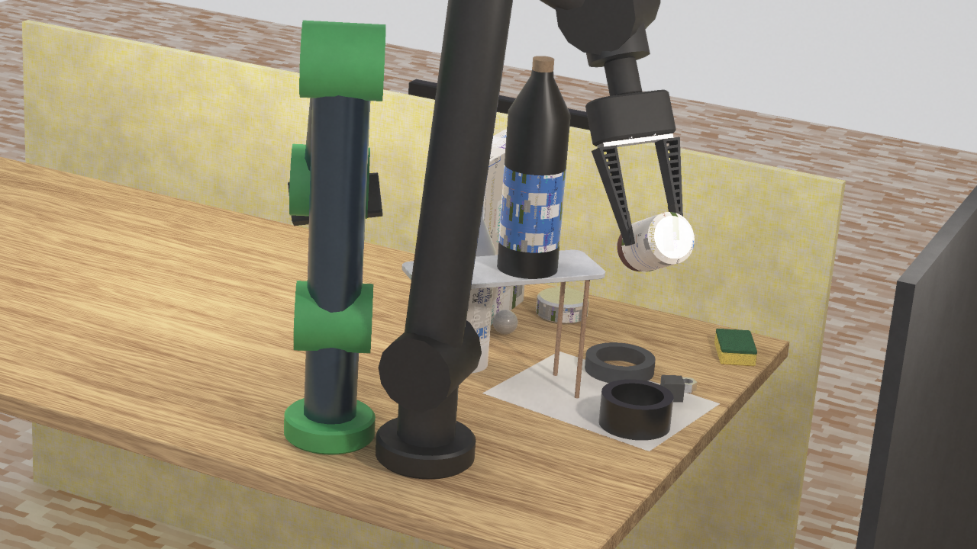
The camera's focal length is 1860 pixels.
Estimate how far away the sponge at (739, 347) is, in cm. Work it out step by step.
Actual size ≈ 6.3 cm
Edge pixels: (715, 346), (756, 348)
Size in pixels = √((756 − 715)² + (348 − 346)²) = 41 px
Distance = focal length × actual size / size in pixels = 1860 × 6.3 / 41 = 285.8 cm
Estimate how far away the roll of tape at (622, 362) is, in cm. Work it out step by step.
Actual size ≈ 10.6 cm
Edge pixels: (585, 362), (654, 362)
Size in pixels = 654 − 585 = 69 px
Distance = focal length × actual size / size in pixels = 1860 × 10.6 / 69 = 285.7 cm
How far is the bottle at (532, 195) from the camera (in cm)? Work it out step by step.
Actual size ≈ 31.6 cm
Edge pixels: (525, 277), (544, 56)
Size in pixels = √((544 − 525)² + (277 − 56)²) = 222 px
Distance = focal length × actual size / size in pixels = 1860 × 31.6 / 222 = 264.8 cm
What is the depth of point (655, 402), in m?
2.69
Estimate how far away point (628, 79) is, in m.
2.31
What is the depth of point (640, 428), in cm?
262.4
